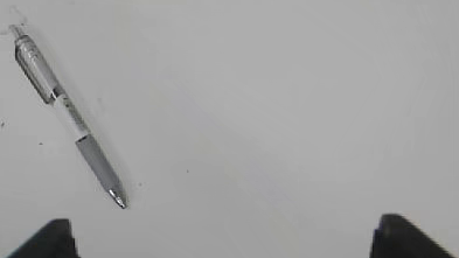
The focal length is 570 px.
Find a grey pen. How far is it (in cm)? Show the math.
Position in the image: (28, 54)
Endpoints: (9, 27), (126, 203)
Size in pixels = √((126 - 9)² + (203 - 27)²) = 211 px
Actual size ≈ 15.0 cm
Depth = focal length · actual size / size in pixels = 570 · 15.0 / 211 = 40.5 cm
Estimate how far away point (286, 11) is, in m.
0.416
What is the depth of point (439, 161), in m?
0.405
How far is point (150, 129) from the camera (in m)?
0.402
